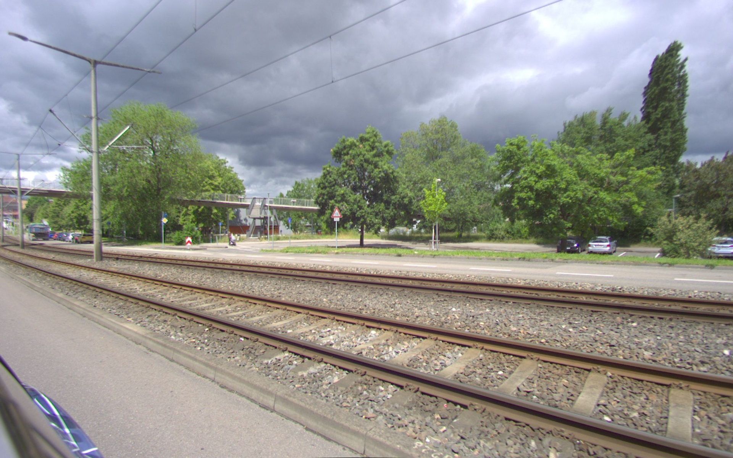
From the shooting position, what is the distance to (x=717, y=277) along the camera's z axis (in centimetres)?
1049

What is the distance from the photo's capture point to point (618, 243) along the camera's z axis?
36.4 meters

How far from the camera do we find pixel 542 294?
25.9 feet

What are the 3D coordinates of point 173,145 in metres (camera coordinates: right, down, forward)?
(-23.64, -10.06, 47.94)

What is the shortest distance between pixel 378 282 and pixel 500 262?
861 centimetres

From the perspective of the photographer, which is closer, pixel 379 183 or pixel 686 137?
pixel 379 183

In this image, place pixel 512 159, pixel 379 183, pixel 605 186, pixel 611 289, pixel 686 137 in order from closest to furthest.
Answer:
1. pixel 611 289
2. pixel 512 159
3. pixel 605 186
4. pixel 379 183
5. pixel 686 137

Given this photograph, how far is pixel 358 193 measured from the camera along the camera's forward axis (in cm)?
3876

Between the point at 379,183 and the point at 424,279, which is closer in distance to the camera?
the point at 424,279

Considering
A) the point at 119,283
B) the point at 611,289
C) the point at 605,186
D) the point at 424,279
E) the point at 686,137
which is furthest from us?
the point at 686,137

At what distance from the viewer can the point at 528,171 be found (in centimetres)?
2058

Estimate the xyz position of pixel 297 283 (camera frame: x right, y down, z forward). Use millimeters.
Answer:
(-1624, 1409, 9825)

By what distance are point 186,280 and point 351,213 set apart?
23.4 metres

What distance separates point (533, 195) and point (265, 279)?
49.8 feet

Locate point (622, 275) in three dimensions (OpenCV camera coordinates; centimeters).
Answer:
(783, 138, 1141)

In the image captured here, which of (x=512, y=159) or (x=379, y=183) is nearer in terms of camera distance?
(x=512, y=159)

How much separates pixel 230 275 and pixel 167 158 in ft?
140

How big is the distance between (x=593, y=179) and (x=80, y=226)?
7938 cm

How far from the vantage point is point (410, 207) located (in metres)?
38.2

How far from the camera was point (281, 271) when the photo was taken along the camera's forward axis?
532 inches

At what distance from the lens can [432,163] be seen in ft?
150

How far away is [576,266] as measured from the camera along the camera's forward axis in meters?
14.3

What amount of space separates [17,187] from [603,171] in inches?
2421
